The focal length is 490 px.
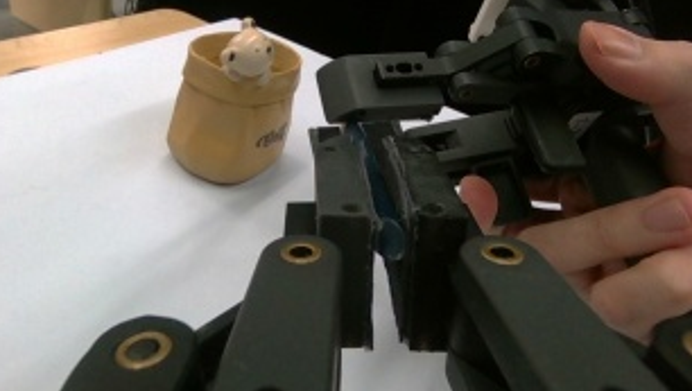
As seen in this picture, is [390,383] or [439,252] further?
[390,383]

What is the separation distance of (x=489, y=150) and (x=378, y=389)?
4.75 inches

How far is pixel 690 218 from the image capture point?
15.7cm

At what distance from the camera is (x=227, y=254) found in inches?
10.77

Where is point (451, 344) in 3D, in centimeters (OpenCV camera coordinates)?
(1.8, 2.6, 8.9)

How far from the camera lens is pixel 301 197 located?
13.07 inches

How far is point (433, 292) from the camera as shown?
89 millimetres

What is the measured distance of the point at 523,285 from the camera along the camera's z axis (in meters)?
0.07

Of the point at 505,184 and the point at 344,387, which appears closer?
the point at 505,184

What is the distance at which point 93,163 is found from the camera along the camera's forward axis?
1.002 feet

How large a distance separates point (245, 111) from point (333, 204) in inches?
8.65

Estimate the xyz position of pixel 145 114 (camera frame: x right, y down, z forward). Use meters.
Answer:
(-0.153, -0.062, 0.364)

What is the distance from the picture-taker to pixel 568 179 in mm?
209

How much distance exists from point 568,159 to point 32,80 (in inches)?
15.13

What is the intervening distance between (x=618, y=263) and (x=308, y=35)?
109.6 centimetres

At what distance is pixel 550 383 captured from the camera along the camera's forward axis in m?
0.05

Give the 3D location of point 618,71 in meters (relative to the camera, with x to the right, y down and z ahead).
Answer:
(0.086, -0.039, 0.157)

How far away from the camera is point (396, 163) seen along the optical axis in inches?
4.13

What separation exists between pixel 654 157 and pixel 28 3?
236.1 centimetres

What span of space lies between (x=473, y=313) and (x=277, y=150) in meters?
0.27

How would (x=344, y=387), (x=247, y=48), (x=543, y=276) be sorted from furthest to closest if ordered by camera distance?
(x=247, y=48) > (x=344, y=387) > (x=543, y=276)

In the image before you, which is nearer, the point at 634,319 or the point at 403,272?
the point at 403,272

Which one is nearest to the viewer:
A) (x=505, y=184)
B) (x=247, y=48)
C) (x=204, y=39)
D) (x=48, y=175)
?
(x=505, y=184)
